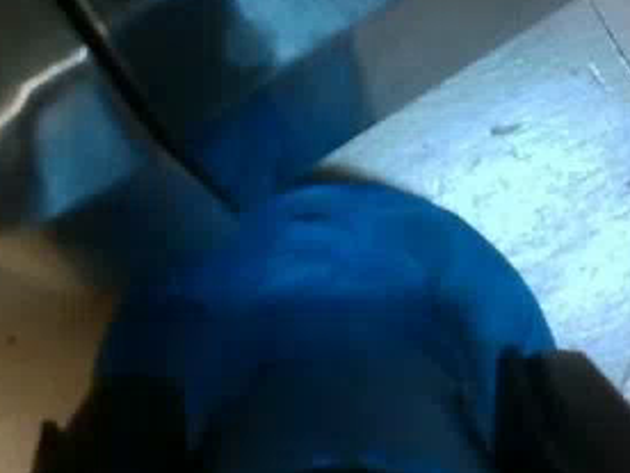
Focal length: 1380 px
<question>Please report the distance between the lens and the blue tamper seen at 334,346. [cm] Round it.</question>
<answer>12 cm</answer>
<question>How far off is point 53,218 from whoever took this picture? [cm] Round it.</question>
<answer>10 cm</answer>
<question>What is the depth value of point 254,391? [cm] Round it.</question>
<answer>11 cm</answer>
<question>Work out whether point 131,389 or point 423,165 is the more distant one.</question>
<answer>Point 423,165</answer>
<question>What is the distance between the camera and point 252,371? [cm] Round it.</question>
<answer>12 cm</answer>
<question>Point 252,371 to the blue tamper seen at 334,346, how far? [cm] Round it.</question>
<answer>1 cm</answer>
